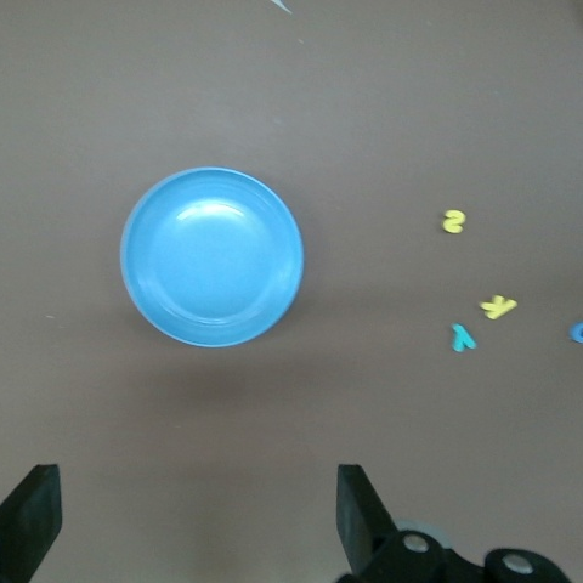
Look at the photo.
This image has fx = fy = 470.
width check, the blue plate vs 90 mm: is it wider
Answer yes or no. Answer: yes
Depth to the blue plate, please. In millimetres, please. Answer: I'd say 534 mm.
